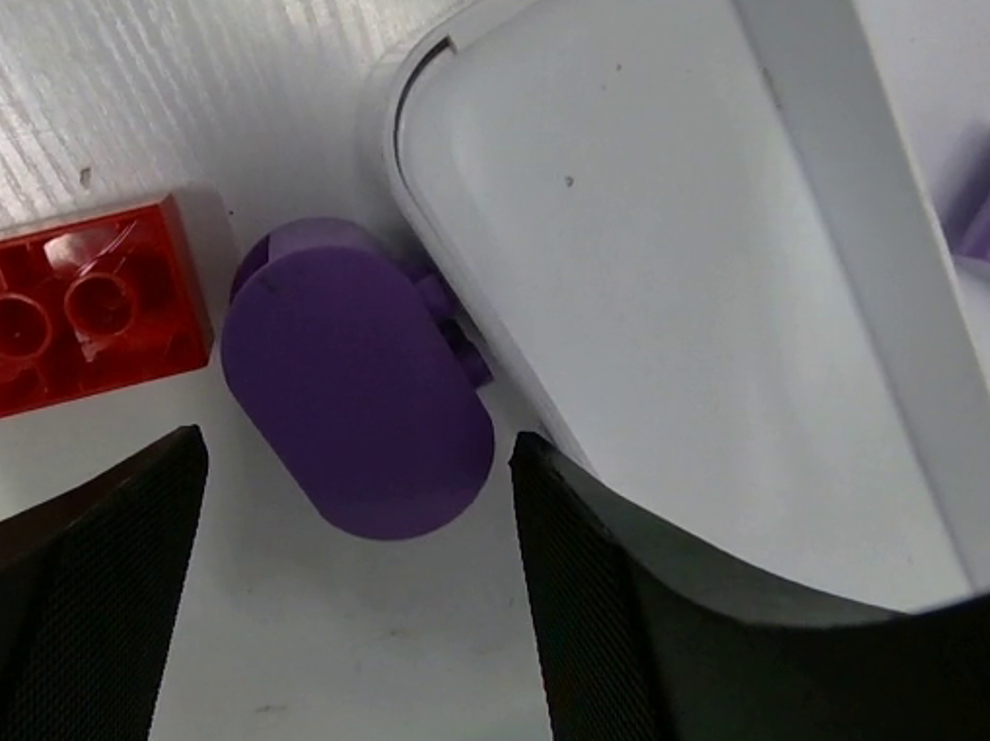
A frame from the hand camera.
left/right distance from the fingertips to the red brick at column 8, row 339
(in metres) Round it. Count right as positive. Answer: -0.06
